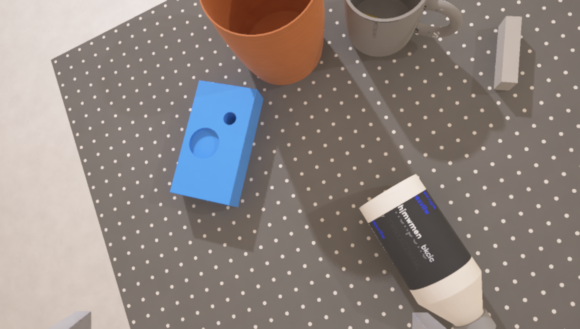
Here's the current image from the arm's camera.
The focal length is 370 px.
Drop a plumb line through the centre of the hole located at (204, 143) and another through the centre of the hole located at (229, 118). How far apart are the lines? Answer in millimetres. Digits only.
35

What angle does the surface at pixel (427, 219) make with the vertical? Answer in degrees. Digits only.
68

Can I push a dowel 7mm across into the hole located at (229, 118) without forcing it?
yes

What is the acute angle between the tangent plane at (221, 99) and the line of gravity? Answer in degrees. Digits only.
90

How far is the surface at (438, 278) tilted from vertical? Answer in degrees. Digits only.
76

